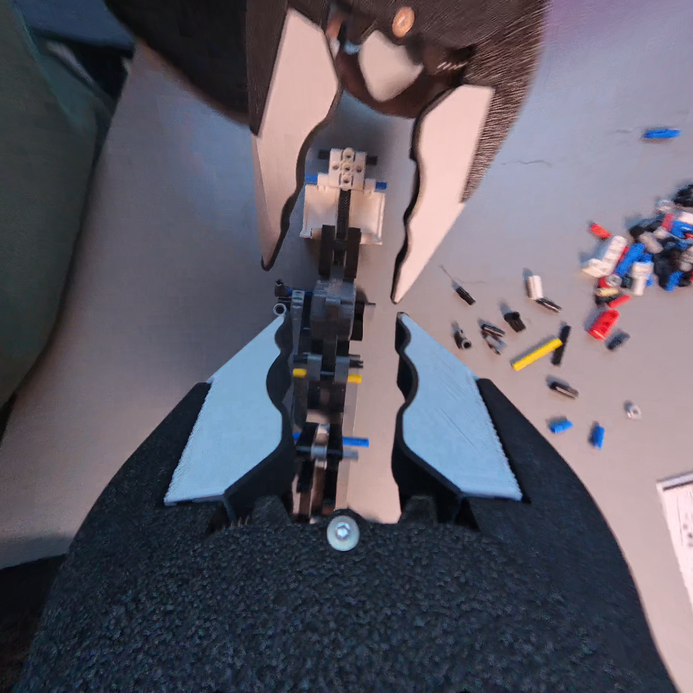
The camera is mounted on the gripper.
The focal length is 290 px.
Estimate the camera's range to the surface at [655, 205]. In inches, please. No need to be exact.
9

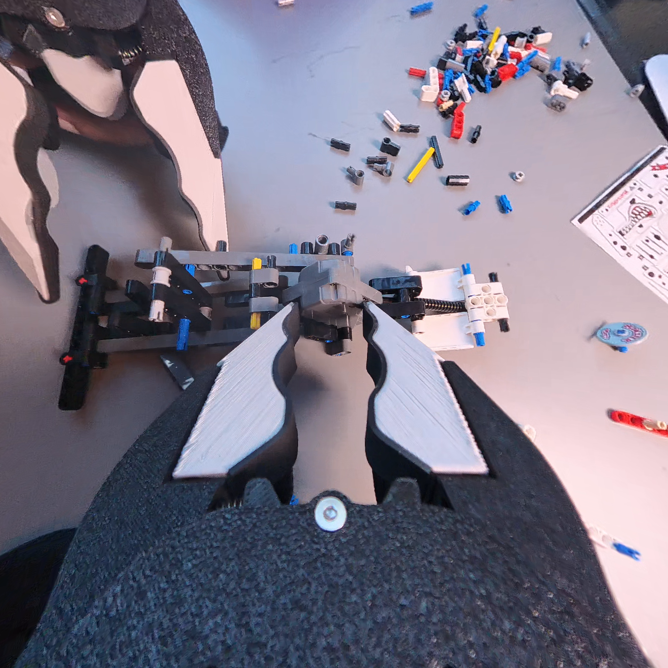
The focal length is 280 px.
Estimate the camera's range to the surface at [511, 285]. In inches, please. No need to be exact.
8

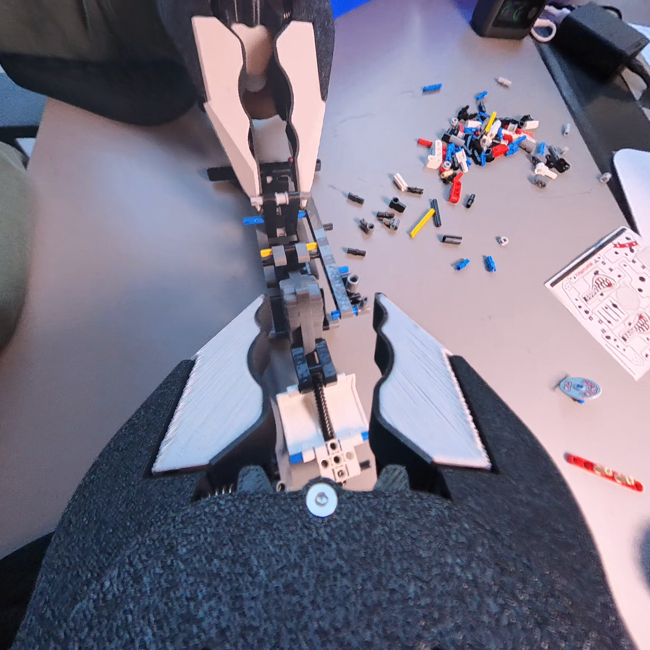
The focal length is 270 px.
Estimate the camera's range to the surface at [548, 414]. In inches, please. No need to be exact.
8

